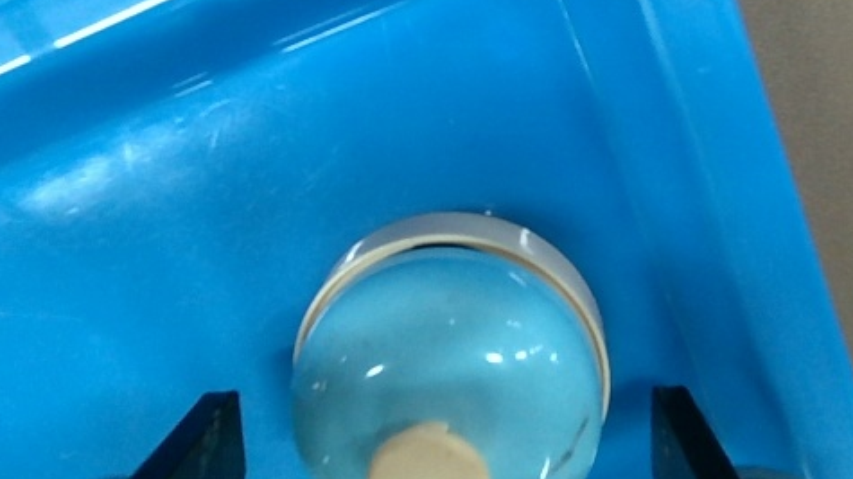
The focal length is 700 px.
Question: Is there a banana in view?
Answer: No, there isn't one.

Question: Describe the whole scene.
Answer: A shiny light blue dome with a tan knob and a pale rim sits in a bright blue tray. Dark gripper fingertips show on either side of it near the bottom of the photo. A plain brownish surface is visible beyond the tray on the right.

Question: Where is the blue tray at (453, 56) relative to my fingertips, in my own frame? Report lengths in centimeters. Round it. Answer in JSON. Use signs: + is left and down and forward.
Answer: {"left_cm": 0, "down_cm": -8, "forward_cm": -2}

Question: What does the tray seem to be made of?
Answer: Plastic, it seems.

